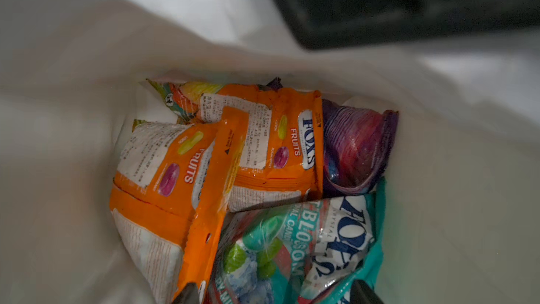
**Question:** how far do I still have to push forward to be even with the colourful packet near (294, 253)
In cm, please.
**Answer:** About 3.7 centimetres.

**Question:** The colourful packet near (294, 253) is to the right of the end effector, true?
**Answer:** Yes.

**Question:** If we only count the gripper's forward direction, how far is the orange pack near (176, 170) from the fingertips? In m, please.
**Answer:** About 0.065 metres.

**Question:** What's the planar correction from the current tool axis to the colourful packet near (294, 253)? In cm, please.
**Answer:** 1.1 centimetres to the right; 2.7 centimetres down.

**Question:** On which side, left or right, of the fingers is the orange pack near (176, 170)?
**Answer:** Left.

